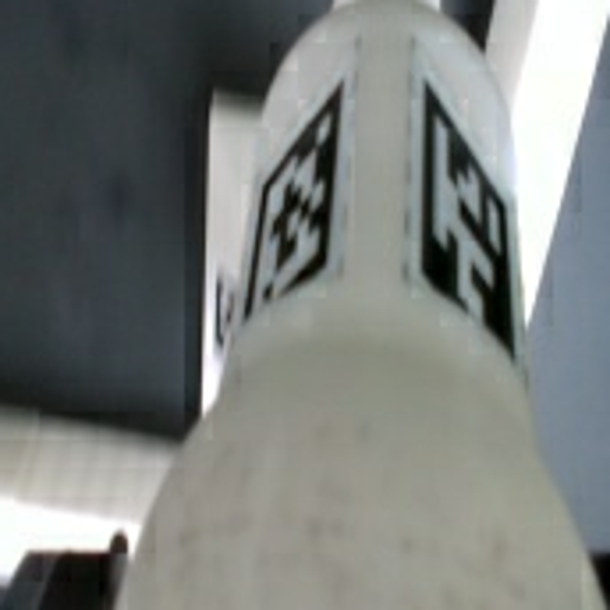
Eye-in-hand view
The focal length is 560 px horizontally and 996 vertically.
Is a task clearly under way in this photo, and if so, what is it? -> No clear task is visible
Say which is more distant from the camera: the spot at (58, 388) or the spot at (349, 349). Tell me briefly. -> The spot at (58, 388).
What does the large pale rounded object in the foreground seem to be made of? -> It seems to be made of a smooth material such as plastic or rubber.
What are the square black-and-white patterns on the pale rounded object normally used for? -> Visual tracking by a camera
